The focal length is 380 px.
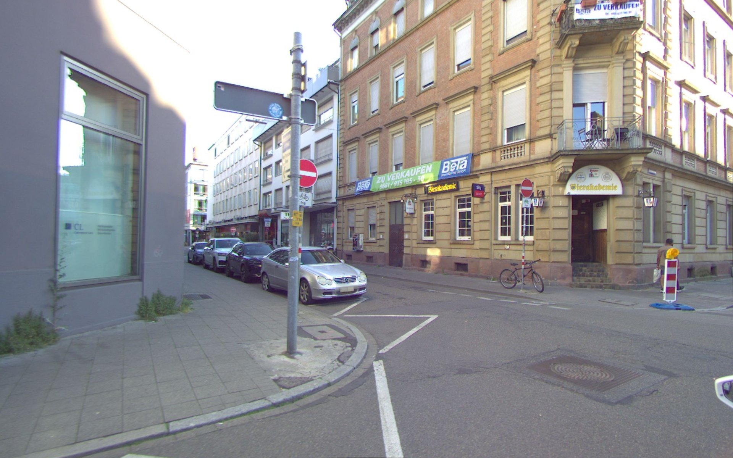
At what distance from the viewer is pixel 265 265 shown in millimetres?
11663

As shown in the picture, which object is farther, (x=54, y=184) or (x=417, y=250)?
(x=417, y=250)

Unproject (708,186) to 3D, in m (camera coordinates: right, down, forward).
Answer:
(16.15, -2.09, 17.88)

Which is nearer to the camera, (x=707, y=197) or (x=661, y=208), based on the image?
(x=661, y=208)

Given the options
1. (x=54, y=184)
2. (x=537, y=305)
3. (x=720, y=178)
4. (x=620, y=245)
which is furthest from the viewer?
(x=720, y=178)

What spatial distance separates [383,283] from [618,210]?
8552 millimetres

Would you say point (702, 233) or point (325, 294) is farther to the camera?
point (702, 233)

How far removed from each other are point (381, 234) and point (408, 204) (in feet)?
10.5

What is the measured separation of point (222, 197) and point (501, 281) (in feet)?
172

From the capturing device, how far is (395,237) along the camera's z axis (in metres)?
21.7

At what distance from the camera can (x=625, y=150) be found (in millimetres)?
12231

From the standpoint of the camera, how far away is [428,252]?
62.1 ft

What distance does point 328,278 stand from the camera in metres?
9.57

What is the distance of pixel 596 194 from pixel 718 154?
1084 centimetres

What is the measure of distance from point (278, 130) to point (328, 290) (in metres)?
4.81

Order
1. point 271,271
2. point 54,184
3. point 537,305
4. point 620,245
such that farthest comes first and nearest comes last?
point 620,245 > point 271,271 > point 537,305 > point 54,184

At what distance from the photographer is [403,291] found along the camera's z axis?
428 inches

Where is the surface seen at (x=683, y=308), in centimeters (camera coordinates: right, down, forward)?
(770, 182, 922)

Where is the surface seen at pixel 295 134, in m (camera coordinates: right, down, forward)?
(-0.99, -1.25, 5.06)

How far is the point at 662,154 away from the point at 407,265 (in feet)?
38.6

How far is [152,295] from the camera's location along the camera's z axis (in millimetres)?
6843

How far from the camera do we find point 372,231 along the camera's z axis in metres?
23.9

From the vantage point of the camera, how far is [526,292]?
1153 cm
